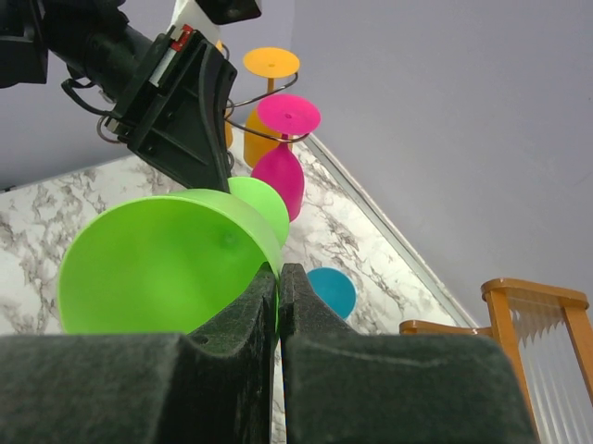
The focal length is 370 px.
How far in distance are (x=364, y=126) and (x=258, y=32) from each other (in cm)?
31.9

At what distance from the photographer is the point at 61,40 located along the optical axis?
0.277 m

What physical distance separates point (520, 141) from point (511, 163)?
3.5 centimetres

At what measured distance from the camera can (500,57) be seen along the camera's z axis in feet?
1.598

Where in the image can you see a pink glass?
(280, 177)

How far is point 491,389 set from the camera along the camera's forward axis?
0.103 feet

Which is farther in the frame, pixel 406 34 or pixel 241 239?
pixel 406 34

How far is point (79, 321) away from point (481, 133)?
576mm

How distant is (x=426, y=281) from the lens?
72.3cm

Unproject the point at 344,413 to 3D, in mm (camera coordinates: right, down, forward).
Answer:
(4, 16, 30)

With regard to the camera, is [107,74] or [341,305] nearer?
[107,74]

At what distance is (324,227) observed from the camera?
30.11 inches

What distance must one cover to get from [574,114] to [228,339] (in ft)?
1.736

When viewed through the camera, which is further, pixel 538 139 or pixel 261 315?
pixel 538 139

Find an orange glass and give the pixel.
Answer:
(271, 63)

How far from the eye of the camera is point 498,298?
371 millimetres

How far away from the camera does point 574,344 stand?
14.13 inches

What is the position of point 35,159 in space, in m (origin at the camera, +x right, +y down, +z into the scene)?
(-0.538, -0.132, 0.739)

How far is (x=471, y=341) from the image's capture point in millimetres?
35
